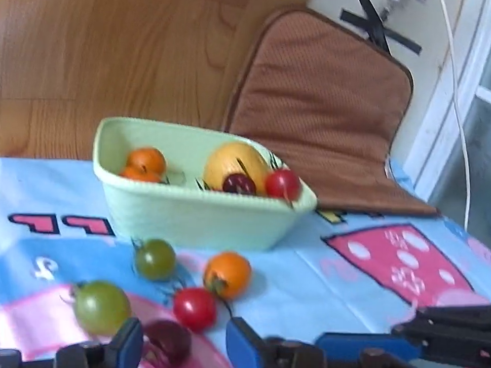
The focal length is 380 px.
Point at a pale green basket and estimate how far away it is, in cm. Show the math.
Position in the image: (182, 214)
Edge pixels: (94, 171), (315, 208)
Span in pixels = √((315 - 94)² + (208 - 171)²) = 224 px
Physical span ≈ 16.1 cm
Depth = focal length × physical span / span in pixels = 380 × 16.1 / 224 = 27.3 cm
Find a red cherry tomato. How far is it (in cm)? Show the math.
Position in the image: (193, 305)
Edge pixels: (194, 287), (194, 332)
Span in pixels = 332 - 287 = 45 px
Physical span ≈ 2.5 cm
Depth = focal length × physical span / span in pixels = 380 × 2.5 / 45 = 21.1 cm
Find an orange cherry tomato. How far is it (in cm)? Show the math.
Position in the image: (227, 273)
Edge pixels: (208, 261), (247, 287)
Span in pixels = √((247 - 208)² + (287 - 261)²) = 47 px
Physical span ≈ 3.0 cm
Depth = focal length × physical span / span in pixels = 380 × 3.0 / 47 = 24.3 cm
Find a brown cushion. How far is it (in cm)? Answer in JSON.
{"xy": [323, 97], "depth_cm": 49.9}
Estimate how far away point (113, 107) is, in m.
0.417
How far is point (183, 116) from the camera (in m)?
0.461
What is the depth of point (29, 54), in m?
0.335
